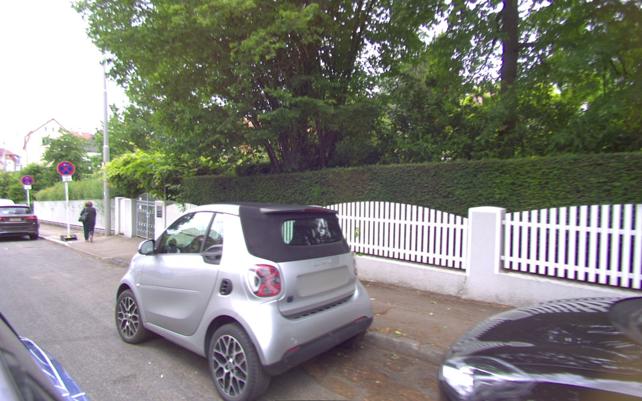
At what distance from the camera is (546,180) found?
4.66 m

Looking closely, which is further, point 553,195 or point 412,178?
point 412,178

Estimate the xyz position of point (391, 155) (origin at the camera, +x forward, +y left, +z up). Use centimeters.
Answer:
(822, -186, 105)

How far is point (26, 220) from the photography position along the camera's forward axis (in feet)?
48.4

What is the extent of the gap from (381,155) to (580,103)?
162 inches

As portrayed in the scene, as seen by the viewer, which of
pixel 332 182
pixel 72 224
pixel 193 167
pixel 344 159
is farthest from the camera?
pixel 72 224

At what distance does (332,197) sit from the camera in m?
7.01

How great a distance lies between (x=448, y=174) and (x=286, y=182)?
12.6ft

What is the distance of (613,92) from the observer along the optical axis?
4884mm

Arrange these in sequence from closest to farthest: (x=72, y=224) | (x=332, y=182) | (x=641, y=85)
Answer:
(x=641, y=85)
(x=332, y=182)
(x=72, y=224)

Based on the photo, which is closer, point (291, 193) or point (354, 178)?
point (354, 178)

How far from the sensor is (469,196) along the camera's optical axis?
536 centimetres

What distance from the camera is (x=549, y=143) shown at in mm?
5959

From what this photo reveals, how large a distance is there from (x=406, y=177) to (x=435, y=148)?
1480mm

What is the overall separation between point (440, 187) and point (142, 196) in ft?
40.1

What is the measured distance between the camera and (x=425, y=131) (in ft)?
25.1

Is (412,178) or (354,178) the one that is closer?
(412,178)

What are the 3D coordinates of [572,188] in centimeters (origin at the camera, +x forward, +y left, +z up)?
(446, -344, 13)

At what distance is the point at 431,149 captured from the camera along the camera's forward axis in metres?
6.98

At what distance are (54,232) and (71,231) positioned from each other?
1585 mm

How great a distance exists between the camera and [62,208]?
21.4 meters

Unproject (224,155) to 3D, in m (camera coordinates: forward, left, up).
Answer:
(9.61, 2.64, 1.24)

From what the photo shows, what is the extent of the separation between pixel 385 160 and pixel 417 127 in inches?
76.1
